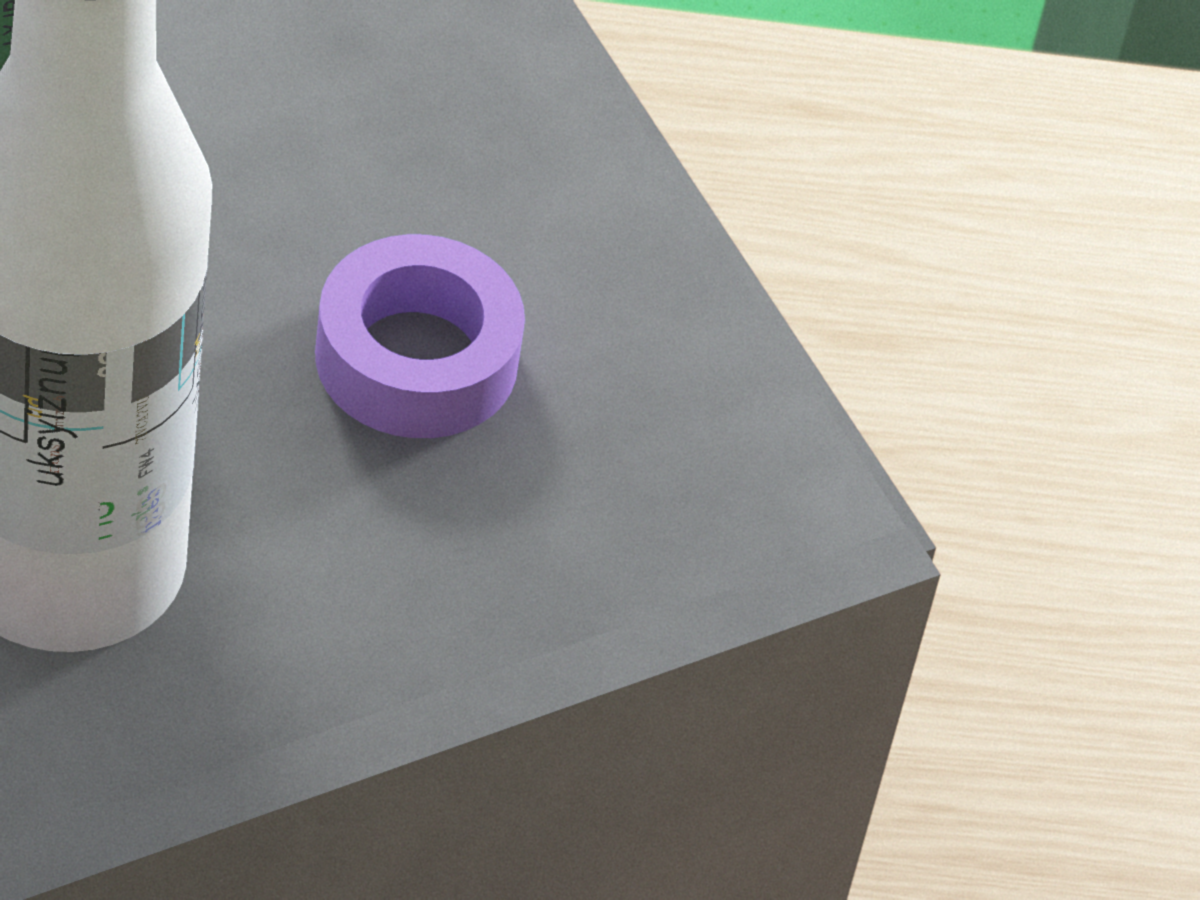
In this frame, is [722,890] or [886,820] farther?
[886,820]

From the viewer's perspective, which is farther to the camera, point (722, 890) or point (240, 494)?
point (722, 890)

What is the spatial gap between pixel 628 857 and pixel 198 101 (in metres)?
0.236

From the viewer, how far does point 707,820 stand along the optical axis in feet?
3.918

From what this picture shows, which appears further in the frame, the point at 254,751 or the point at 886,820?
the point at 886,820

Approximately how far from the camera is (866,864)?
1416 millimetres

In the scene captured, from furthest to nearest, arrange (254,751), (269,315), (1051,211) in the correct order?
(1051,211), (269,315), (254,751)

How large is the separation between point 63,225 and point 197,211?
0.035m

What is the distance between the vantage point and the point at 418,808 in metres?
1.116

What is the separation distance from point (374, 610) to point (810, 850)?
0.571ft

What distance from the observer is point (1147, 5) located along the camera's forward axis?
240.9 cm

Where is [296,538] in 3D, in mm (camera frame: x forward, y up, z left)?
(1136, -22, 76)

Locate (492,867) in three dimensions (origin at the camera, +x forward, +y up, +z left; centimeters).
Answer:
(115.8, -10.7, 2.8)

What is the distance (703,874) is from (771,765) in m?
0.046

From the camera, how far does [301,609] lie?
3.683 ft

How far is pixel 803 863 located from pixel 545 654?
0.496ft

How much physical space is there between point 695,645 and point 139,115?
0.227 metres

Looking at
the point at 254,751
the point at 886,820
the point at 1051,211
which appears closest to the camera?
the point at 254,751

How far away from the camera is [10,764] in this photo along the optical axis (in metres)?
1.084

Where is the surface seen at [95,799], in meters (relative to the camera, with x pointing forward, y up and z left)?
(1.081, -0.084, 0.121)

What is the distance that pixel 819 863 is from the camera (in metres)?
1.245

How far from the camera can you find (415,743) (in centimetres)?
110.1

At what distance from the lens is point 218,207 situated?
1.202 m
